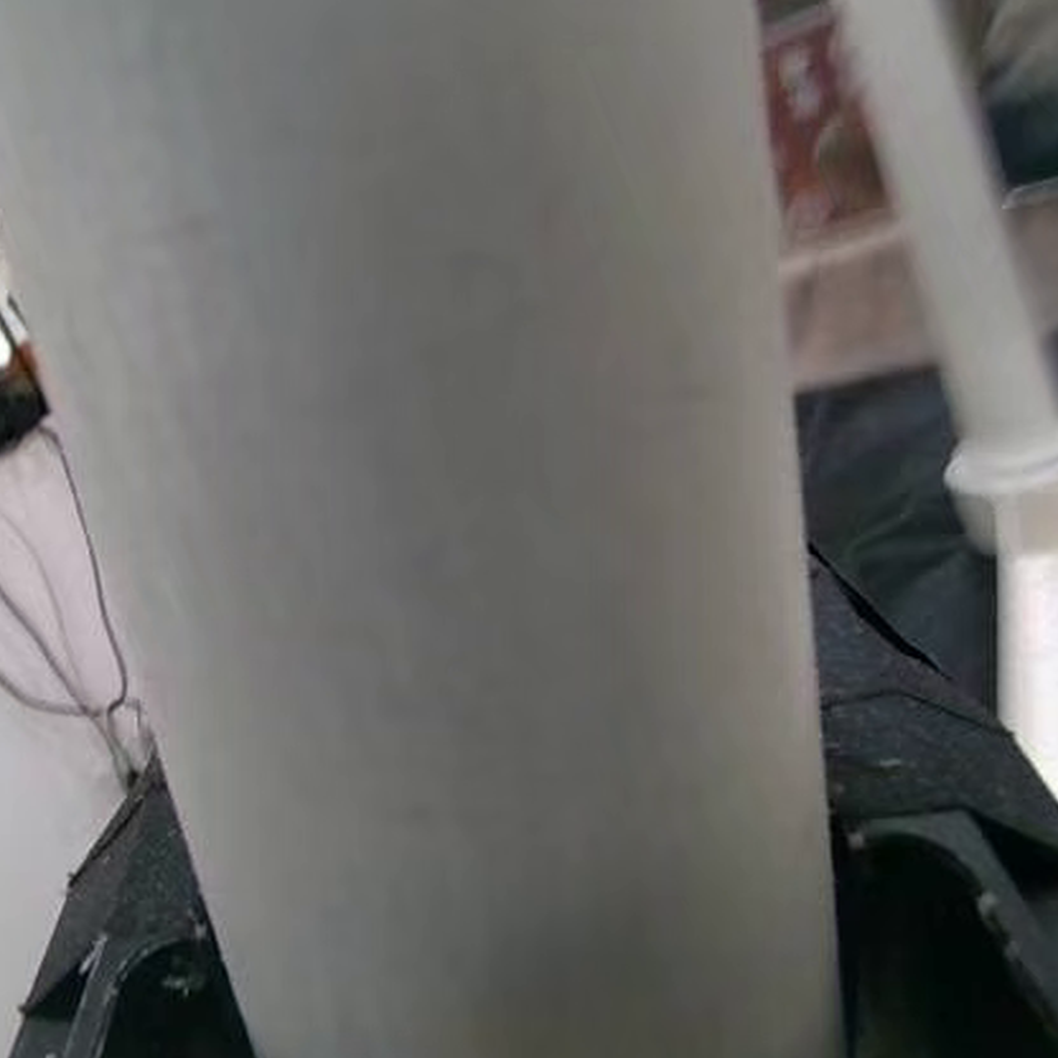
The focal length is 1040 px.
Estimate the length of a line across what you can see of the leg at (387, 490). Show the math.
Physical size: about 4.1 cm
Endpoints: (86, 517), (795, 455)
Size in pixels = sqrt((795 - 86)^2 + (517 - 455)^2) = 712 px
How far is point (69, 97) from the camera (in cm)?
4.9
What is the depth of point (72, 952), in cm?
6.2
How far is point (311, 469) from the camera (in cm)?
5.2
